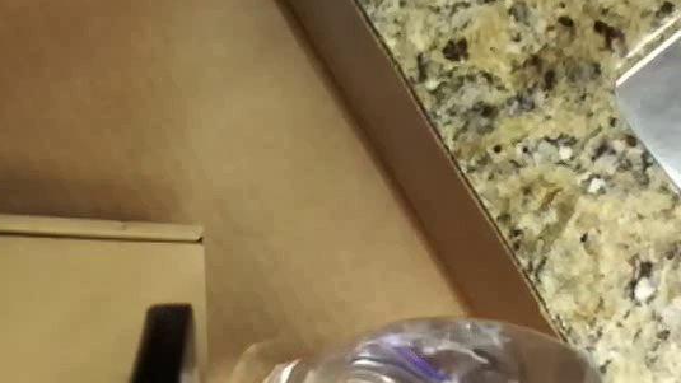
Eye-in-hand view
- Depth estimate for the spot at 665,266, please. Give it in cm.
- 37.0 centimeters
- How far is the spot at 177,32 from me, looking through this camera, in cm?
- 34.2 centimeters
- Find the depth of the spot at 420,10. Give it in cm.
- 37.3 centimeters
